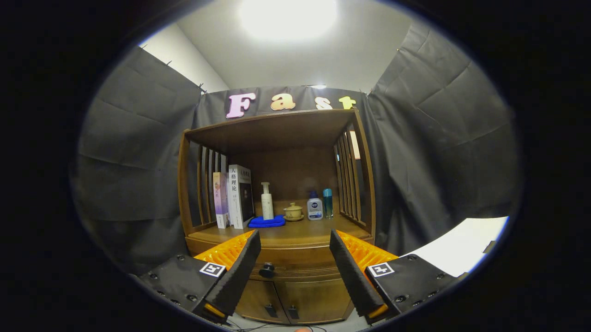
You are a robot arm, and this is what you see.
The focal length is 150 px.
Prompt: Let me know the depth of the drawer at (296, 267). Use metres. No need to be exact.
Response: Approximately 0.31 metres

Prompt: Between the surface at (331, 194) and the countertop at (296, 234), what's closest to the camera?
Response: The countertop at (296, 234)

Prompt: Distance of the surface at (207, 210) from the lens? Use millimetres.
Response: Approximately 497 millimetres

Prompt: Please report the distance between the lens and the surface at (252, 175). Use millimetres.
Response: Approximately 719 millimetres

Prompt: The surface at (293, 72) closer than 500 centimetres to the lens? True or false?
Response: True

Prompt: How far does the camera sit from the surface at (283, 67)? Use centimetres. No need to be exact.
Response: Approximately 207 centimetres

